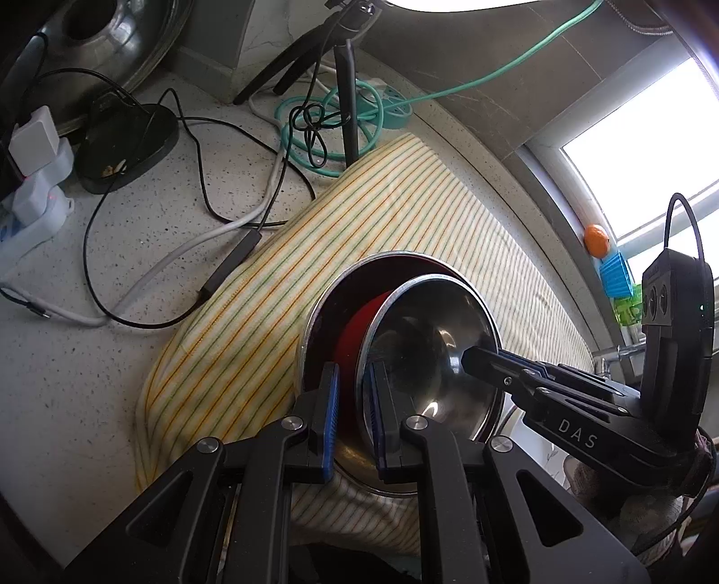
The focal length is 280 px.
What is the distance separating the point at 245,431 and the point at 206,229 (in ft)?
0.553

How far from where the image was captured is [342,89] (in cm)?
20.9

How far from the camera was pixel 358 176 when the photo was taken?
0.833 feet

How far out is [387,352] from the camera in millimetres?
160

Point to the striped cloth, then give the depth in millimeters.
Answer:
[381,202], 260 millimeters

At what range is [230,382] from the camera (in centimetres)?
16.3

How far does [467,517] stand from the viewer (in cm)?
4.1

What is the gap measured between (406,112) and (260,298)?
36.9cm

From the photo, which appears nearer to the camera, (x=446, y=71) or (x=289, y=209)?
(x=289, y=209)

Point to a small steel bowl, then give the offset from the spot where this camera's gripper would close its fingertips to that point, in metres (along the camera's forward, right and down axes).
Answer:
(431, 350), offset (0.039, 0.049, -0.002)

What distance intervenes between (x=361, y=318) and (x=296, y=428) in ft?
0.201

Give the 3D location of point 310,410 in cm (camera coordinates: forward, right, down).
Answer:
(8.6, -1.5, 3.7)

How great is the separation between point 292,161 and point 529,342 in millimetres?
365

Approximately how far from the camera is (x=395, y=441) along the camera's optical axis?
7.1cm

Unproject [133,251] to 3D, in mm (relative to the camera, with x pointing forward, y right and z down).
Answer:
(178, -189, -40)

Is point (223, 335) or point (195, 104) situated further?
point (195, 104)

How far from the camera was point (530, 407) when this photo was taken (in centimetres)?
9.6

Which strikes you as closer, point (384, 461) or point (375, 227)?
point (384, 461)

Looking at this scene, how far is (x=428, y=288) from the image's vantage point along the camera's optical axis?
15.0 cm

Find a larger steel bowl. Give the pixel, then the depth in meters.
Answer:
(332, 296), 0.133 meters

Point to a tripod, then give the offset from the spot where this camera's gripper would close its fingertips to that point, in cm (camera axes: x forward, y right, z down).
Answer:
(346, 90), offset (8.0, -0.8, -23.4)
